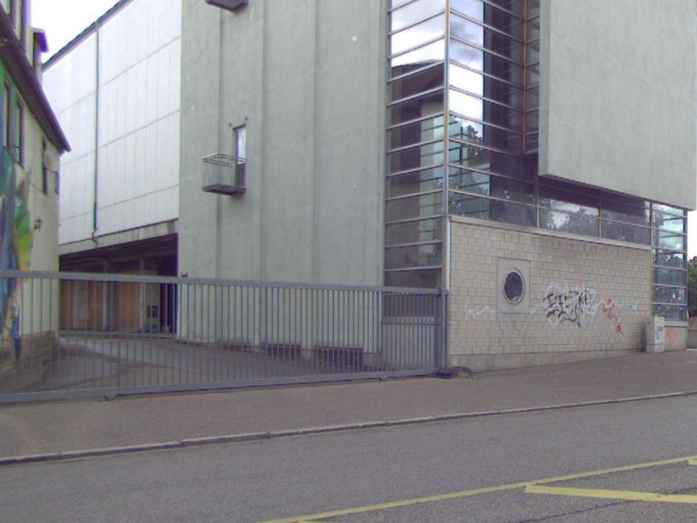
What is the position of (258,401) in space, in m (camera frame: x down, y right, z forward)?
(2.11, -1.38, 11.56)

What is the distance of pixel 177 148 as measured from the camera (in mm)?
29092

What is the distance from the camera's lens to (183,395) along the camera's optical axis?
12.2m

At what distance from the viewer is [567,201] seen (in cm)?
2089

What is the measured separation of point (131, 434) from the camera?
9.28m

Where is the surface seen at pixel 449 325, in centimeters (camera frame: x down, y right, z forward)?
(149, 249, 1756)

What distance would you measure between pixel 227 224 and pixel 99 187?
16934mm

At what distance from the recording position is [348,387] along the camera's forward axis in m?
13.4

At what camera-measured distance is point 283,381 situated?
14534 mm

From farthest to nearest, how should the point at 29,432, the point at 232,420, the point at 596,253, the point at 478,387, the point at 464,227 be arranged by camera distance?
the point at 596,253 → the point at 464,227 → the point at 478,387 → the point at 232,420 → the point at 29,432

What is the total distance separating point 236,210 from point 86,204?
63.3 feet

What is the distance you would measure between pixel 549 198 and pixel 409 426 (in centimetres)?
1251

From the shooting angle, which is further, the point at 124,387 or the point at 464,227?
the point at 464,227

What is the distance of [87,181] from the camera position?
137 ft

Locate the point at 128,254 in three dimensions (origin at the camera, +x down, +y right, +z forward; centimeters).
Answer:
(-33, -1248, 4429)

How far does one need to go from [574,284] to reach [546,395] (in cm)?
908

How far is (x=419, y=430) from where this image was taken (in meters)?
9.01

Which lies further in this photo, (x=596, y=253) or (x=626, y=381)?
(x=596, y=253)

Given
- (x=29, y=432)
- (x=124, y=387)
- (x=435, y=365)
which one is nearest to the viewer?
(x=29, y=432)

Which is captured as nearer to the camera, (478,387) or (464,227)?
(478,387)

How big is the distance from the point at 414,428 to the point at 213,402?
3.75m

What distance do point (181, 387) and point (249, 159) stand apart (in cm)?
1287

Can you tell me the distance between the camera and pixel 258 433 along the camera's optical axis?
31.1 feet
